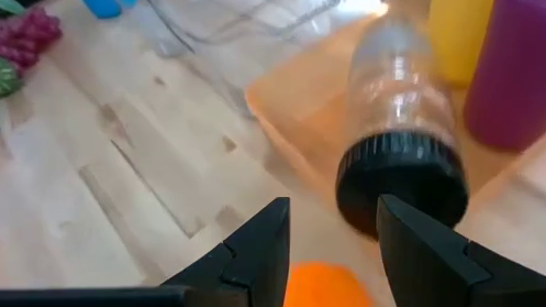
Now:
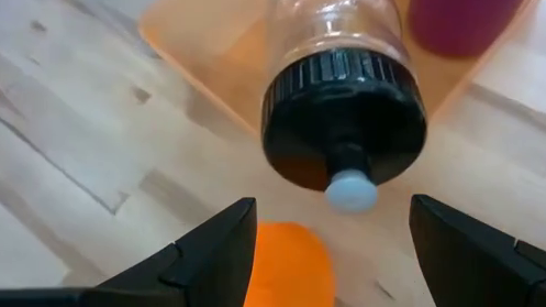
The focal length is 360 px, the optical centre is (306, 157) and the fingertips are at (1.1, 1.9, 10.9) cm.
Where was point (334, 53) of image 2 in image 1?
[401, 134]
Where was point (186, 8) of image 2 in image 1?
[283, 84]
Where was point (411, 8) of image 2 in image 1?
[466, 104]
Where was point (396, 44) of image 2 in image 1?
[449, 134]
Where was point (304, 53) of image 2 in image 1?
[378, 131]
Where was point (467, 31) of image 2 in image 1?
[513, 131]
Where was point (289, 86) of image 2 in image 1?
[365, 153]
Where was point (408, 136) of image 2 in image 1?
[451, 205]
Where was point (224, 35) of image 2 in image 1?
[305, 107]
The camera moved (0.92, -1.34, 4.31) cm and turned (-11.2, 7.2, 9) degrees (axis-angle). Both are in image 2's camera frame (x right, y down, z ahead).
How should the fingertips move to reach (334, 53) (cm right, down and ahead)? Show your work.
Match in image 1: (401, 134)
Lens distortion: small
With the camera's turn undone = (401, 134) rotated by (11.2, -7.2, -9) degrees = (346, 52)
Parallax in x = 346 - 334 = 12 px
Pixels from centre = 346 - 306 = 40 px
Depth = (focal length * move right - pixels from centre * move ahead) / parallax = (360 * 0.92 - 40 * 4.31) / 12 = (331.2 - 172.4) / 12 = 158.8 / 12 = 13.2 cm
Right of the camera = (x - centre x) * depth / focal length = (334 - 306) * 13.2 / 360 = 1.0 cm
Down from the camera = (y - centre y) * depth / focal length = (53 - 157) * 13.2 / 360 = -3.8 cm
Offset = (right, down, depth) - fingertips = (1.0, -3.8, 13.2) - (1.1, 1.9, 10.9) = (-0.1, -5.7, 2.3) cm
Between the fingers? no
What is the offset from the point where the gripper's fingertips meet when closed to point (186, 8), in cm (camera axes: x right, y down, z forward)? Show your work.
Match in image 1: (283, 84)
Lens distortion: small
With the camera's turn undone = (283, 84) rotated by (11.2, -7.2, -9) degrees = (216, 13)
Parallax in x = 216 - 186 = 30 px
Pixels from centre = 216 - 306 = -90 px
Depth = (focal length * move right - pixels from centre * move ahead) / parallax = (360 * 0.92 - (-90) * 4.31) / 30 = (331.2 - (-387.9)) / 30 = 719.1 / 30 = 24.0 cm
Right of the camera = (x - centre x) * depth / focal length = (186 - 306) * 24.0 / 360 = -8.0 cm
Down from the camera = (y - centre y) * depth / focal length = (8 - 157) * 24.0 / 360 = -9.9 cm
Offset = (right, down, depth) - fingertips = (-8.0, -9.9, 24.0) - (1.1, 1.9, 10.9) = (-9.1, -11.8, 13.1) cm
Between the fingers? no
